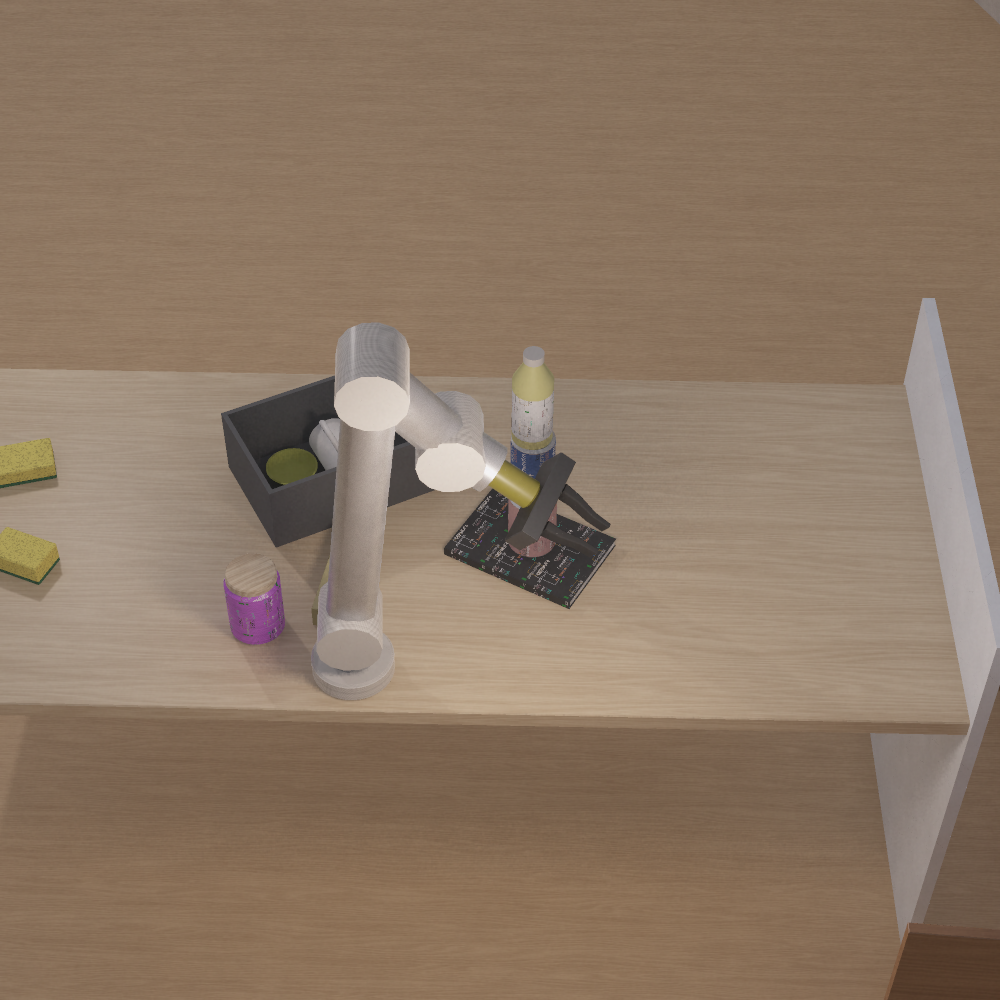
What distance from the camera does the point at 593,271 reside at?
169.75 inches

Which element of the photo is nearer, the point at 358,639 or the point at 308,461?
the point at 358,639

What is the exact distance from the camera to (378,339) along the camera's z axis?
7.434 ft

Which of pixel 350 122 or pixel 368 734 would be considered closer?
pixel 368 734

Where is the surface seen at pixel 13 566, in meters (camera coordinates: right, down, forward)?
(-0.742, 0.101, 2.803)

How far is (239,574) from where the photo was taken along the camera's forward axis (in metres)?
2.665

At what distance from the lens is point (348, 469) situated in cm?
236.1

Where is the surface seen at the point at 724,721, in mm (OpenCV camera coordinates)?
(323, 319, 2647)

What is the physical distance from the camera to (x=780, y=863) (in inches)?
125.69

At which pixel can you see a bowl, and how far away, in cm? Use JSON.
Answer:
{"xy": [291, 465], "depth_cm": 298.3}

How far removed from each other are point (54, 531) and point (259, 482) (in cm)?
34.9

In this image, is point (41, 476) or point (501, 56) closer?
point (41, 476)

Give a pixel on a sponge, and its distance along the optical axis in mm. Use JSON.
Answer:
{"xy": [26, 555], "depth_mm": 2804}

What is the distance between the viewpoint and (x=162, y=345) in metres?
4.124

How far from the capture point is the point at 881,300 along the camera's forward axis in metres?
4.243

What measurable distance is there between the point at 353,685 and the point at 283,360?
158.8cm

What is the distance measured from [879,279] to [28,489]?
218.1cm

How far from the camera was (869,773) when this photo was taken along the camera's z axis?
10.908 feet

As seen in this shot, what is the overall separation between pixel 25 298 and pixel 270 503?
168.8cm
